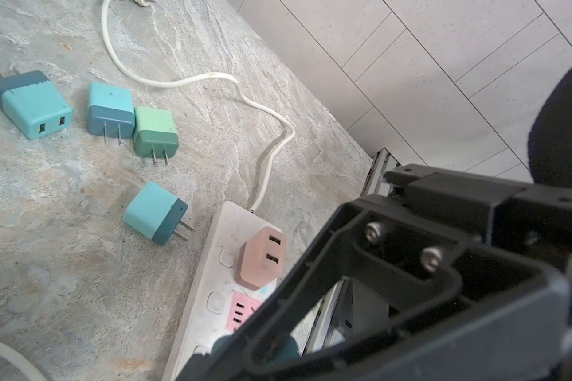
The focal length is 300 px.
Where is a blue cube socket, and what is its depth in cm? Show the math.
Pixel: (155, 211)
Opposite edges: (134, 198), (176, 227)
Apparent size = √((176 − 134)² + (227 − 198)²) = 51 px
Actual size ≈ 4.5 cm
Depth = focal length × actual size / apparent size = 300 × 4.5 / 51 = 26.5 cm
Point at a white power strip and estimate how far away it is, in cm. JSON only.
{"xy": [214, 312], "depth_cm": 25.7}
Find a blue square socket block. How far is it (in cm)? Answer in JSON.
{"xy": [31, 100], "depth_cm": 25.8}
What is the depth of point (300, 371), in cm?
6.7
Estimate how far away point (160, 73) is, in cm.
38.8
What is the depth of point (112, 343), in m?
0.235
